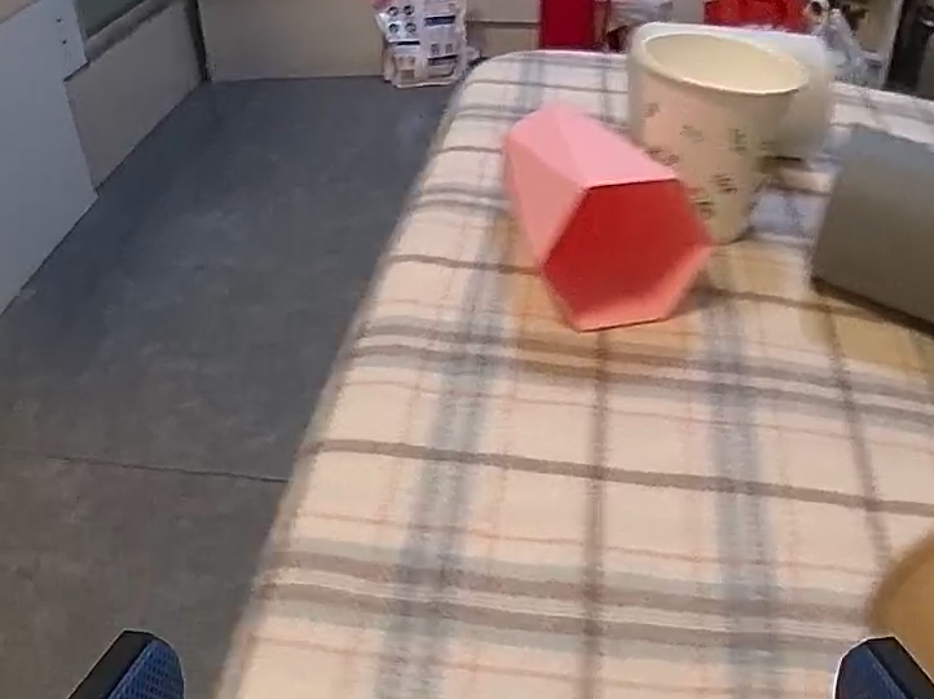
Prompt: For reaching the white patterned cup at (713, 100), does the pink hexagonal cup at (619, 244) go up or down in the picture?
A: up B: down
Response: A

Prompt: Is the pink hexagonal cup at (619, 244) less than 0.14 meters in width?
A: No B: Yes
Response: B

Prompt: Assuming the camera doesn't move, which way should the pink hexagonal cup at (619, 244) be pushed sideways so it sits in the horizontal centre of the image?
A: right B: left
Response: B

